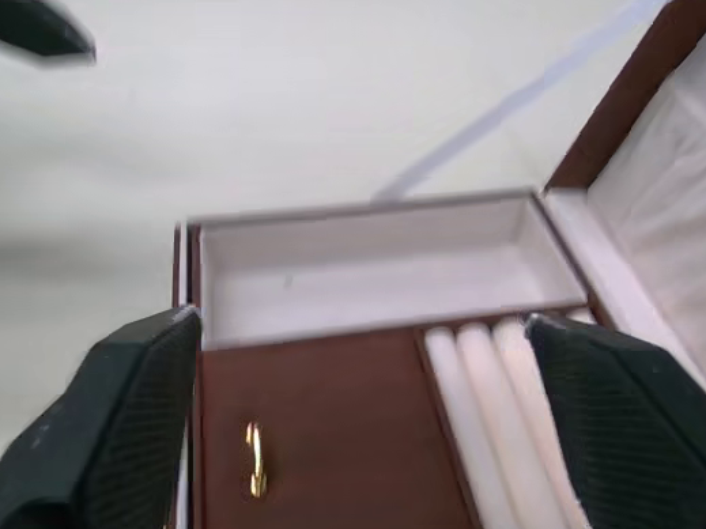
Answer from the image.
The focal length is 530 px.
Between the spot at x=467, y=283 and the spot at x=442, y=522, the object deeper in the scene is the spot at x=467, y=283.
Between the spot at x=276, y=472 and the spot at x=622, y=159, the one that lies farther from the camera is the spot at x=622, y=159.
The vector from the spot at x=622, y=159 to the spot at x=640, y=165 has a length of 0.010 metres.
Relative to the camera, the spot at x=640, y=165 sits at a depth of 0.226 metres.
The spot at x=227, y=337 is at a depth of 0.204 metres.
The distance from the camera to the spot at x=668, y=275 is 0.211 metres.
